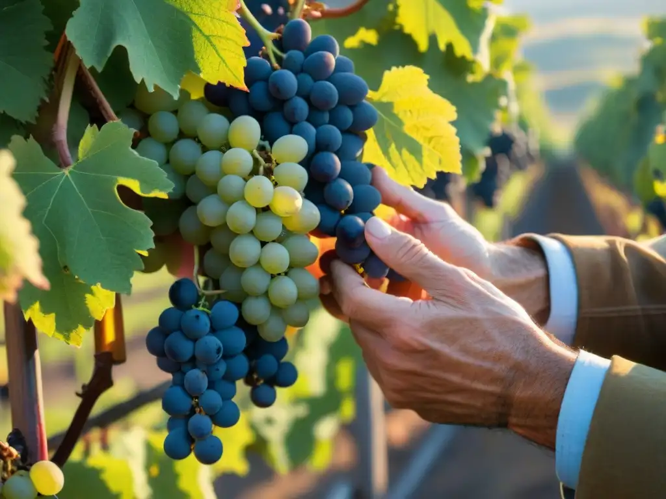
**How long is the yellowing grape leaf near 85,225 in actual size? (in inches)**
5.0 inches

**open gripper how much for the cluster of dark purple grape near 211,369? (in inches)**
3.5 inches

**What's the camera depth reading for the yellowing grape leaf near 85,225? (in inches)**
24.6 inches

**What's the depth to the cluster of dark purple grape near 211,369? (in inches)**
27.3 inches

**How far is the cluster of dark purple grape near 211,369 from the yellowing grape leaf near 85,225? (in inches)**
5.1 inches

